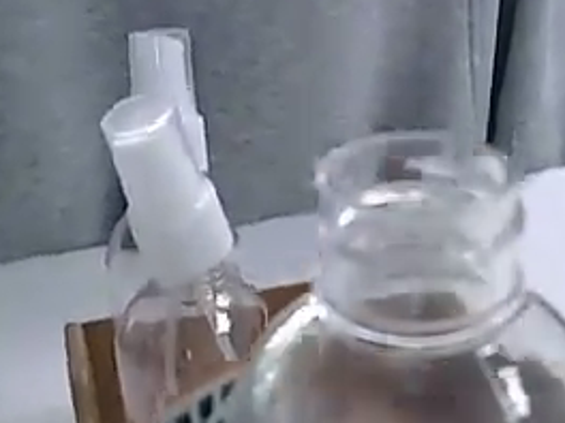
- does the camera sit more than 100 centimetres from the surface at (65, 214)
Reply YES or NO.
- NO
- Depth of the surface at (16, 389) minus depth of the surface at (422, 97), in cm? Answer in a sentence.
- Depth difference is -17.2 centimetres.
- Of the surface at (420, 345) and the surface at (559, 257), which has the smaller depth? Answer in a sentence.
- The surface at (420, 345) is the nearer one.
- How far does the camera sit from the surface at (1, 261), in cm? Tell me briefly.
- Somewhere near 53.7 centimetres.
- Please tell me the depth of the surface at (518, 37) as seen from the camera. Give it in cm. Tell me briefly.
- Approximately 60.7 centimetres.
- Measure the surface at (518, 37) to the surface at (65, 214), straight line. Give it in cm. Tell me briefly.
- approx 29.9 centimetres
